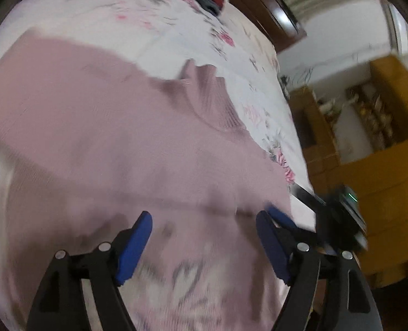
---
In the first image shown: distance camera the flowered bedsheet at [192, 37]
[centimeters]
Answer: 34.6 centimetres
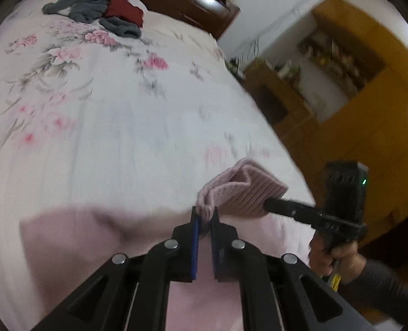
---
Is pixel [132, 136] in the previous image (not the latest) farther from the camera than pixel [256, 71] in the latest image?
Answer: no
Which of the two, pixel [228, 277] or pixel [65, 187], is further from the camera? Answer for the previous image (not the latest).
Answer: pixel [228, 277]
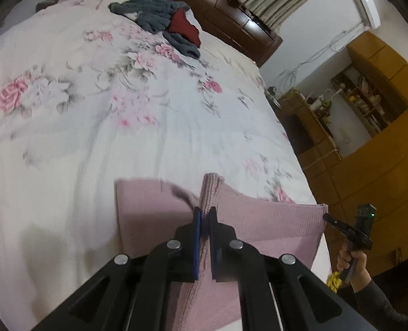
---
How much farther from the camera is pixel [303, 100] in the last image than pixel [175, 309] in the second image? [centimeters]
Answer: 159.5 centimetres
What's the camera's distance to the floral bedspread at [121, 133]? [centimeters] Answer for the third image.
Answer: 30.8 centimetres
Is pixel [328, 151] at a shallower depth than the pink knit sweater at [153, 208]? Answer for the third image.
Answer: no
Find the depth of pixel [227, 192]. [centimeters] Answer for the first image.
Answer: 23.6 centimetres
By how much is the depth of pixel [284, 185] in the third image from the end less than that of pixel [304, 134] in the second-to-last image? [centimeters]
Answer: 104.5 centimetres
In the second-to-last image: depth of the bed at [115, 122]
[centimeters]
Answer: 28.6 centimetres
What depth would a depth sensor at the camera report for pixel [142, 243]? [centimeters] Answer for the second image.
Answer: 20.0 centimetres
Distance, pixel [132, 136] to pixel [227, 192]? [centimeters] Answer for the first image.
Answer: 14.7 centimetres
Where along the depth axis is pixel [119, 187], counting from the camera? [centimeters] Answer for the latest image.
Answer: 25.1 centimetres
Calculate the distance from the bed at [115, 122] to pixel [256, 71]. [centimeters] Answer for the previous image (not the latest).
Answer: 202.8 centimetres
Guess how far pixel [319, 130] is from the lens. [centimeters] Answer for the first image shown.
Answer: 151.3 centimetres
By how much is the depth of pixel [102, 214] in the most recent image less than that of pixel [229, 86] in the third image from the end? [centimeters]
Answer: 16.7 centimetres
